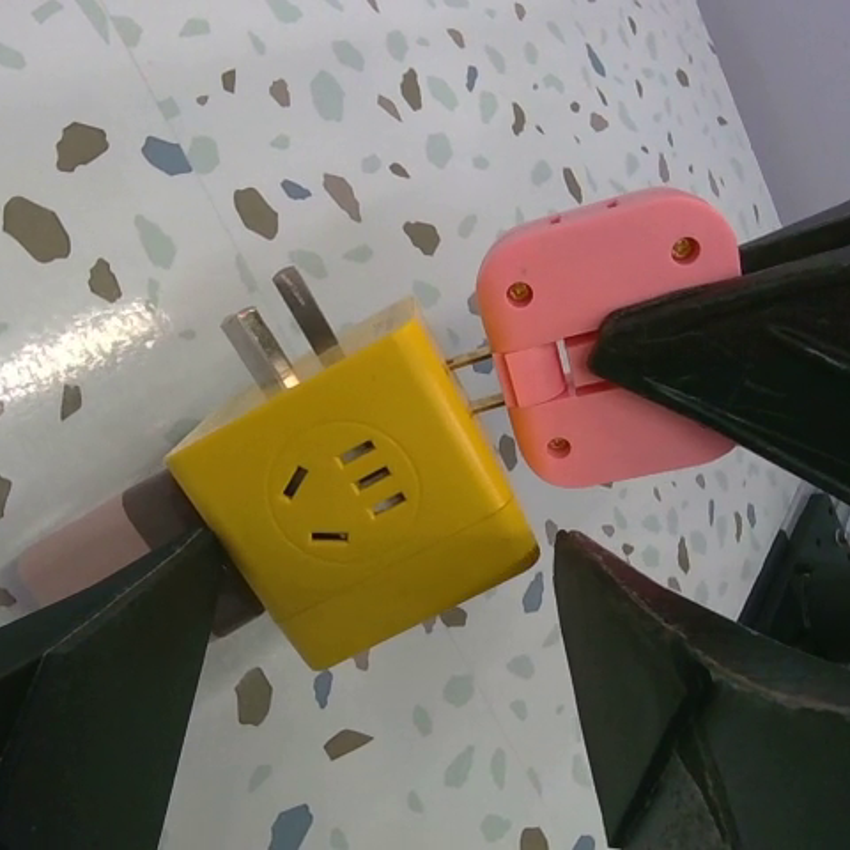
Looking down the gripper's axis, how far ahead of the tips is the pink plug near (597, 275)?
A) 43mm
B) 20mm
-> A
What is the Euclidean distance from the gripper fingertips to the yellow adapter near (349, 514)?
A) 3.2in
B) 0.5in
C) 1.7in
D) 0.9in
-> B
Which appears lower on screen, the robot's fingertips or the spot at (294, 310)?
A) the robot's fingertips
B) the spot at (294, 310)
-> A
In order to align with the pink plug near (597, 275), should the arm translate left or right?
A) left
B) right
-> B
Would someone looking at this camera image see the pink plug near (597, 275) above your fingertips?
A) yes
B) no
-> A
